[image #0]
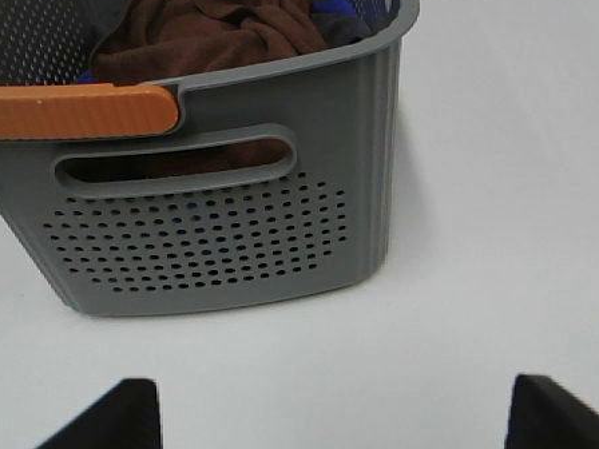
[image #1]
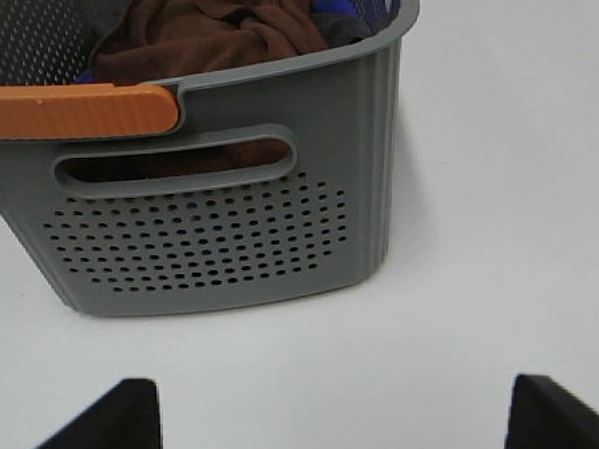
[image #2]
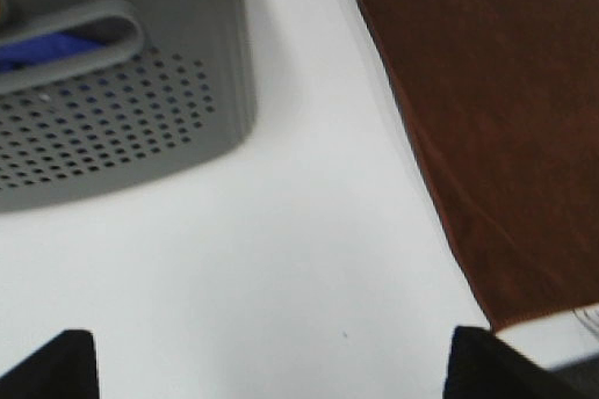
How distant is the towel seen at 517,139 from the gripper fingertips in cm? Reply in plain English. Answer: That's about 34 centimetres.
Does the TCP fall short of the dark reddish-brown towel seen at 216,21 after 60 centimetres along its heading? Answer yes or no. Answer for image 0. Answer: No.
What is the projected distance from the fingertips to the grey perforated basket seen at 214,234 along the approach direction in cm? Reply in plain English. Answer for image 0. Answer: 26 centimetres forward.
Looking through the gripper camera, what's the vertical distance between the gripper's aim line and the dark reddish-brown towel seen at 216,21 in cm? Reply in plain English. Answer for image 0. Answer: 6 centimetres up in the tool frame.
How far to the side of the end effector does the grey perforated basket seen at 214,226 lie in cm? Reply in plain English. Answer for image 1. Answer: Something like 6 centimetres left.
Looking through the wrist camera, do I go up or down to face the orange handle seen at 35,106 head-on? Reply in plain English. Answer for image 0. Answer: Move the hand up.
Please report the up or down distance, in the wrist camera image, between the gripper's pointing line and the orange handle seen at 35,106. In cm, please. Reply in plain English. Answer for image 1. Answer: Should be 3 centimetres up.
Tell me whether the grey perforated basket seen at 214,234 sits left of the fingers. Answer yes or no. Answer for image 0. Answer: Yes.
